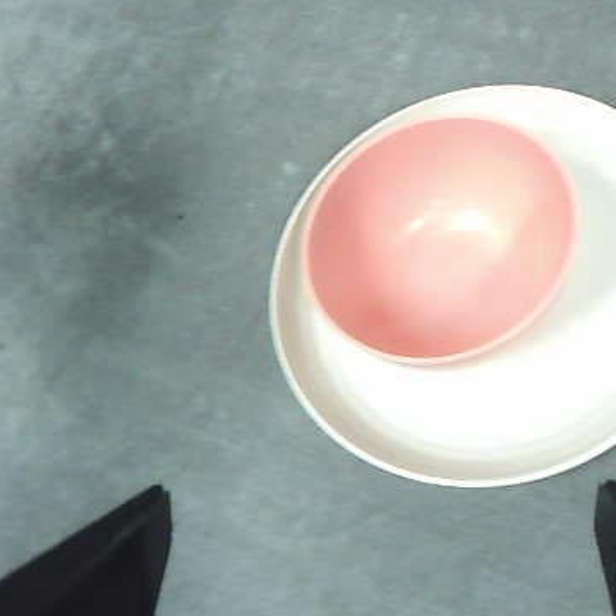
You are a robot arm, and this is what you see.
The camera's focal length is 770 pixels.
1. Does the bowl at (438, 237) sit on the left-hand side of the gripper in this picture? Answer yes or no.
no
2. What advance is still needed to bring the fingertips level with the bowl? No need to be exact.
Still 11 inches.
